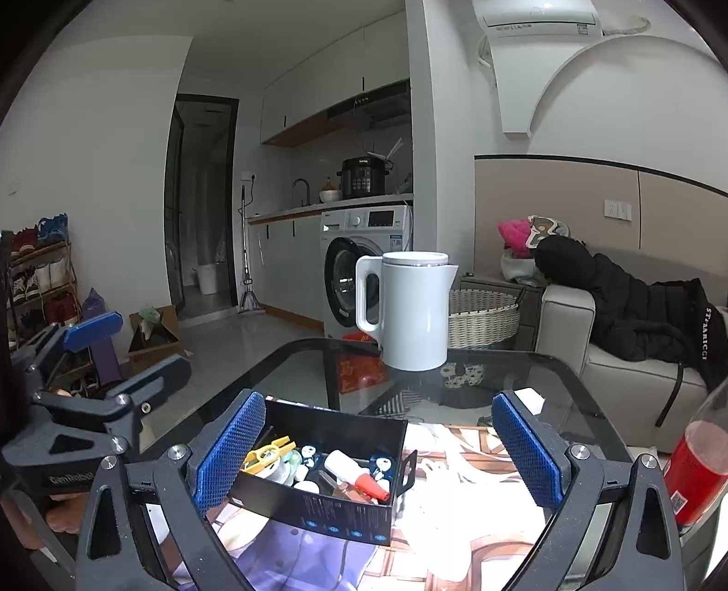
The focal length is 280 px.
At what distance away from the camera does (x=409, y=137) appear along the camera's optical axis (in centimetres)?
178.2

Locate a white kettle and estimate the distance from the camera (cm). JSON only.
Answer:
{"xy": [412, 313], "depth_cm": 52.0}

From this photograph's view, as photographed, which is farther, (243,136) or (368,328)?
(243,136)

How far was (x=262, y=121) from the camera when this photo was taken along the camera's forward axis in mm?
2330

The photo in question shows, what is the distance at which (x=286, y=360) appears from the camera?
60.3cm

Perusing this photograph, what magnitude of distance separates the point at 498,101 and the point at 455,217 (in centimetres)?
91.6

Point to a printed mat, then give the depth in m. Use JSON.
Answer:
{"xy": [458, 525], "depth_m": 0.193}

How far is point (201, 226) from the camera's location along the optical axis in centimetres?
349.1

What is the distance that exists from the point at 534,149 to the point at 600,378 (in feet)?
4.322

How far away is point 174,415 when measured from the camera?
0.944 meters

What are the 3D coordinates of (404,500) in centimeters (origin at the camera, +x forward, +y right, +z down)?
(23.5, 3.9, 21.1)

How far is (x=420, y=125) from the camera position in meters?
1.150

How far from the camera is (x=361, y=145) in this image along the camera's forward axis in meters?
2.070

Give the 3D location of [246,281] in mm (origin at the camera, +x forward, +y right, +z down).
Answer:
(2473, -1090, -146)

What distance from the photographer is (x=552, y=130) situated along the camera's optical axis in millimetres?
1163

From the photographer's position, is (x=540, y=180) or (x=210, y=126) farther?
(x=210, y=126)

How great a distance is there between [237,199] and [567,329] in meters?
2.630

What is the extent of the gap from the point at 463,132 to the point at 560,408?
1524 mm
